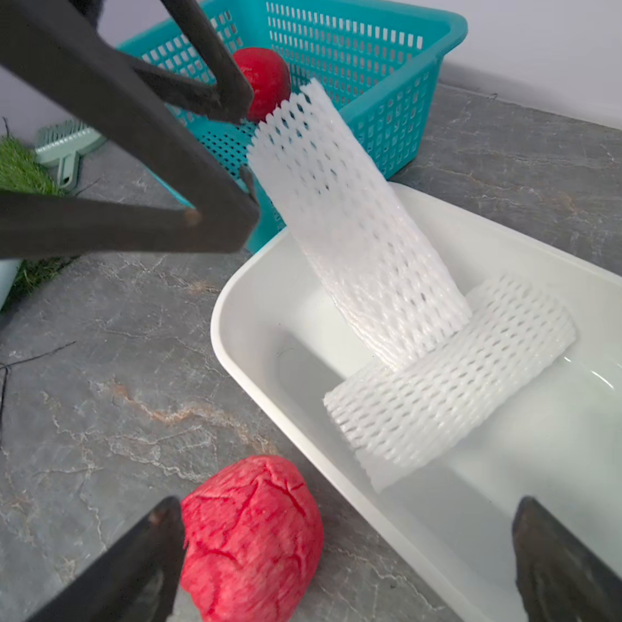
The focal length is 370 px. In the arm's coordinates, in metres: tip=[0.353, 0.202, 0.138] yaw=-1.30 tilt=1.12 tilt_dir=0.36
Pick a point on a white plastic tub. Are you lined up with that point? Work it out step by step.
White plastic tub: at (615, 438)
Going straight down, the gripper lands at: (387, 566)
Gap right in the picture ≈ 0.128 m
Gap up in the picture ≈ 0.054 m
Picture right, in the arm's axes = (cos(yaw), sin(yaw)) = (cos(-1.30), sin(-1.30)) = (0.267, -0.964)
Picture up, in the arm's axes = (-sin(yaw), cos(yaw)) = (0.964, 0.267)
Move = gap right × picture right + gap up × picture up = 0.128 × (0.267, -0.964) + 0.054 × (0.964, 0.267) = (0.086, -0.109) m
Goal = tip + move = (0.353, 0.202) + (0.086, -0.109) = (0.439, 0.093) m
Length of the move = √(0.086² + (-0.109)²) = 0.139 m
Lined up (within 0.02 m)? 0.139 ≥ 0.02, so no
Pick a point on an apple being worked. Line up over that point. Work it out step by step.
Apple being worked: at (263, 68)
Going straight down, the gripper lands at: (387, 566)
Gap right in the picture ≈ -0.100 m
Gap up in the picture ≈ 0.409 m
Picture right, in the arm's axes = (cos(yaw), sin(yaw)) = (cos(-1.30), sin(-1.30)) = (0.267, -0.964)
Picture up, in the arm's axes = (-sin(yaw), cos(yaw)) = (0.964, 0.267)
Move = gap right × picture right + gap up × picture up = -0.100 × (0.267, -0.964) + 0.409 × (0.964, 0.267) = (0.368, 0.206) m
Goal = tip + move = (0.353, 0.202) + (0.368, 0.206) = (0.721, 0.408) m
Length of the move = √(0.368² + 0.206²) = 0.422 m
Already lined up (within 0.02 m)? 0.422 ≥ 0.02, so no
